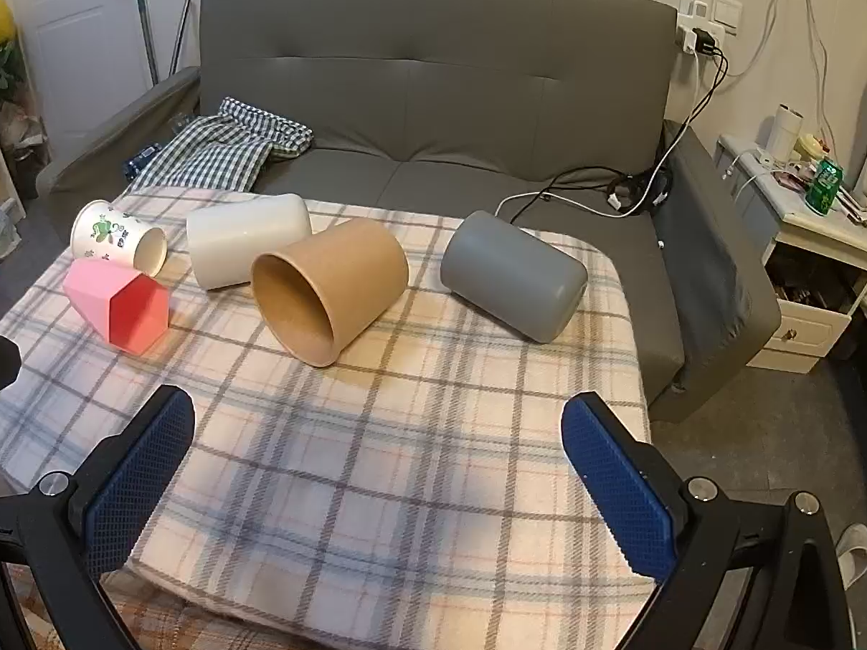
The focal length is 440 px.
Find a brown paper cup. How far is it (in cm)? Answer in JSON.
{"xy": [318, 291], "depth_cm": 26.1}
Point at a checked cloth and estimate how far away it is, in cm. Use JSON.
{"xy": [394, 504], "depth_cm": 23.1}
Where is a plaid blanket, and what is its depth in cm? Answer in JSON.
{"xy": [219, 152], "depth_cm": 88.5}
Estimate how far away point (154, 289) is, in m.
0.32
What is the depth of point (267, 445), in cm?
26.0
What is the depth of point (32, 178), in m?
1.53
